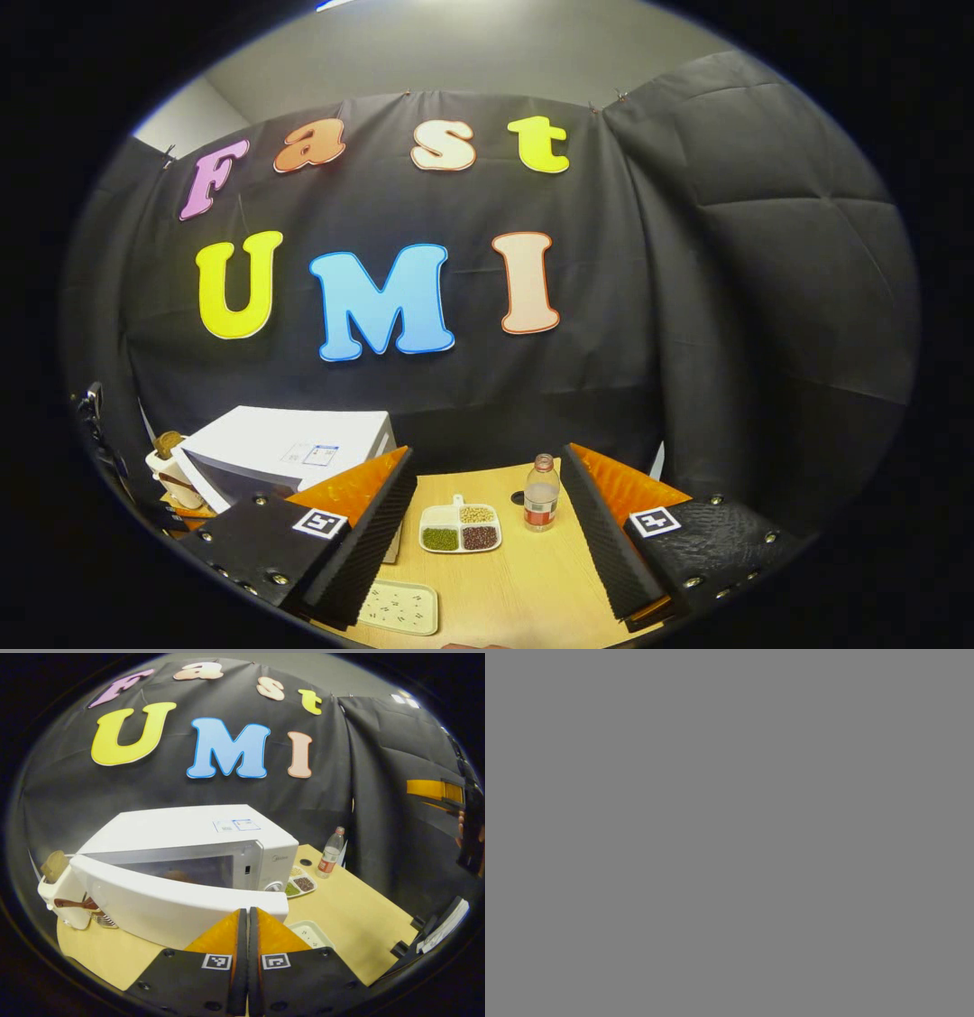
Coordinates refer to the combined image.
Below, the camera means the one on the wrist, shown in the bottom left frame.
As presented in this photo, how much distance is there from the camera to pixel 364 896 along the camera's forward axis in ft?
1.472

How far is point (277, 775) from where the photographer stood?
2.300 feet

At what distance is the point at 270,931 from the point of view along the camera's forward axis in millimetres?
93

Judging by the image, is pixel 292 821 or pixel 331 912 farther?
pixel 292 821

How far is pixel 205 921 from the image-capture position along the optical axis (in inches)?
5.90

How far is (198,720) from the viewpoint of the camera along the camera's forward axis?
0.459 metres

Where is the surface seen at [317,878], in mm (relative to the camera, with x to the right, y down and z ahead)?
(291, 192, 560)

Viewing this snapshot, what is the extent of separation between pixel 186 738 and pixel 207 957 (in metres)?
0.673

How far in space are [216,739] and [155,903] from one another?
63.4cm

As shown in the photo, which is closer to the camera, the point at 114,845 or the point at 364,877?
the point at 114,845

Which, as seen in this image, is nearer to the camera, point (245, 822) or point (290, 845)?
point (290, 845)

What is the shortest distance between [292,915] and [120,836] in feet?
1.615

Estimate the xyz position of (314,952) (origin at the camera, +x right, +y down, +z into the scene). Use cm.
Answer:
(3.7, 7.0, 5.7)

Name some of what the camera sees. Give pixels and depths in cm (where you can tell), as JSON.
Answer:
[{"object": "dark stand", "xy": [434, 928]}, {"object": "white microwave", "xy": [186, 830], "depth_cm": 30.8}, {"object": "white toaster", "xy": [62, 891]}, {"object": "wooden table", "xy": [359, 916], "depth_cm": 36.0}]

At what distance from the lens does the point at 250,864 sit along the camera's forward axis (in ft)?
1.009

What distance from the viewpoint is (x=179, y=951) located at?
0.062 meters

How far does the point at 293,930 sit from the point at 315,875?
30.1 centimetres

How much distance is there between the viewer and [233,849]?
0.279 metres
